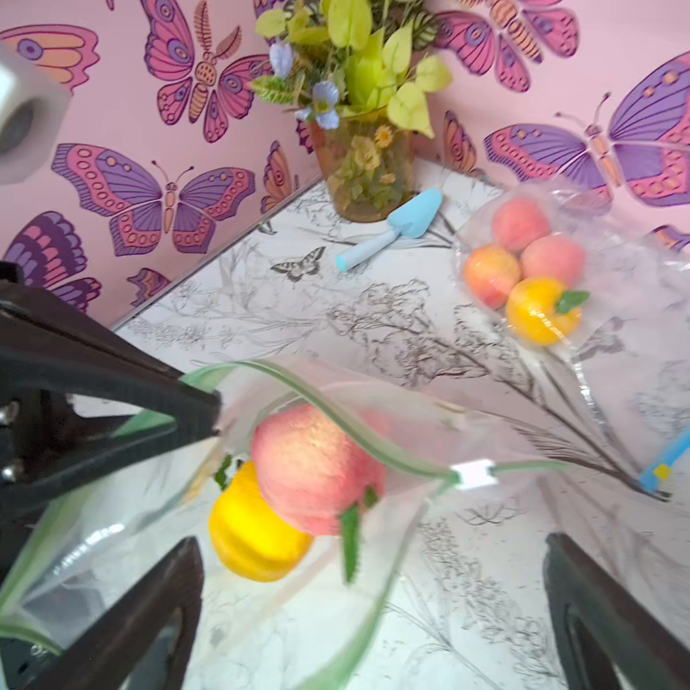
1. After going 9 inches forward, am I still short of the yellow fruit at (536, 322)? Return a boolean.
true
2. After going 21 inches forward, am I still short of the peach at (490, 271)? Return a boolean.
false
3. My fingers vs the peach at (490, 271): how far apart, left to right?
13.2 centimetres to the right
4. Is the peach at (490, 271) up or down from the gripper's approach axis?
down
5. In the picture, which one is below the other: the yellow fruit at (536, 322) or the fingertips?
the fingertips
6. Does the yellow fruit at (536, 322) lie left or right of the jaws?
right
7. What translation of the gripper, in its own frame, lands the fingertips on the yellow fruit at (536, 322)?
17.1 centimetres to the right, 8.0 centimetres down, 31.1 centimetres forward
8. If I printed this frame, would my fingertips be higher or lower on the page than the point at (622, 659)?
higher
